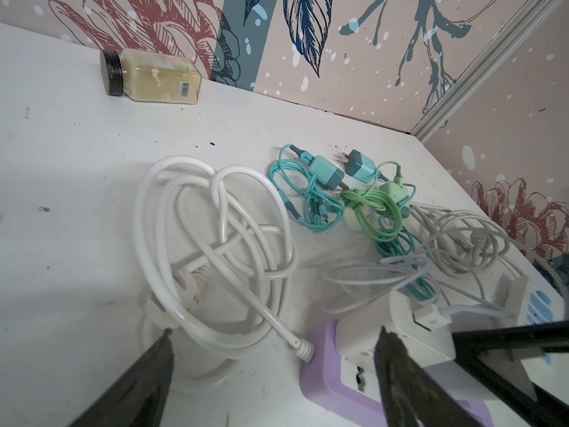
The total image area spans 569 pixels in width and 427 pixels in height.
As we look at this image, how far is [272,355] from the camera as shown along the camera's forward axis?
0.188 m

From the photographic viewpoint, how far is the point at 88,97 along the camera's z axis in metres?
0.253

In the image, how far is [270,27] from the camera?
41.7 cm

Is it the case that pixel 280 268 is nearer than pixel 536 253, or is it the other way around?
pixel 280 268

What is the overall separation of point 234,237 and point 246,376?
105 mm

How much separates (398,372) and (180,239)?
183 millimetres

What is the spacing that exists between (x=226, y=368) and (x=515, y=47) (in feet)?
2.836

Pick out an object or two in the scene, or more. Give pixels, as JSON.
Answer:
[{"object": "coiled white cord", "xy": [213, 228]}]

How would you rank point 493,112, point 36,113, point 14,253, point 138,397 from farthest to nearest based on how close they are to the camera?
point 493,112
point 36,113
point 14,253
point 138,397

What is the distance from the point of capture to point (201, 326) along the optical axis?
0.139 metres

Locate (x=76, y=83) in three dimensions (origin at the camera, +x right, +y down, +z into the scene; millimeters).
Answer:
(-237, -139, 257)

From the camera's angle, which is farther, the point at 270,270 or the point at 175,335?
the point at 270,270

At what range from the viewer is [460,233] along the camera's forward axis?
466mm

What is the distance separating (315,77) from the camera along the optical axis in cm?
51.9

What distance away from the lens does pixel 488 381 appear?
5.82 inches

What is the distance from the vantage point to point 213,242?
0.221 metres

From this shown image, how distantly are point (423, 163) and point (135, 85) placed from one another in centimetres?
62.7

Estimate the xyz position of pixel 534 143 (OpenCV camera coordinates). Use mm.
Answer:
(568, -149, 573)
